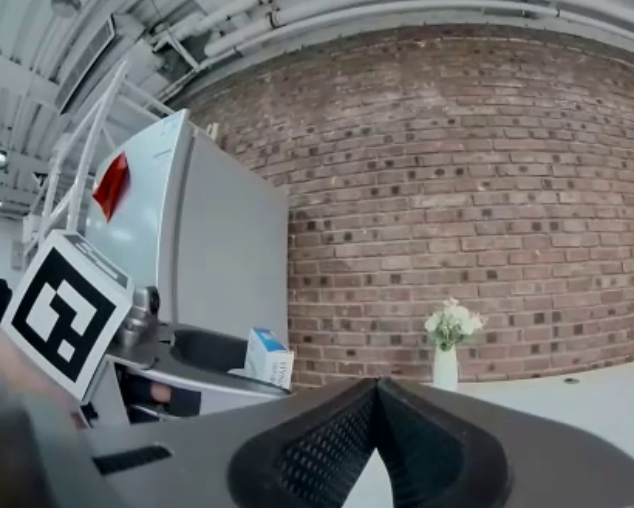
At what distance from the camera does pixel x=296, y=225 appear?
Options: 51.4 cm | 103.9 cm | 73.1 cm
103.9 cm
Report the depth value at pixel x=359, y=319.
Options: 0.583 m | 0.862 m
0.862 m
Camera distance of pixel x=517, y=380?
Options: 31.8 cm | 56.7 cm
56.7 cm
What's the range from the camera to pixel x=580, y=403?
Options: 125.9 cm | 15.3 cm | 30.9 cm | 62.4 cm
30.9 cm
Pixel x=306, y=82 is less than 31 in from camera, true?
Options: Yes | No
No
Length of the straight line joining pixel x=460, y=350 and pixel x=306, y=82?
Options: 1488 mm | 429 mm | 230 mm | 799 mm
1488 mm
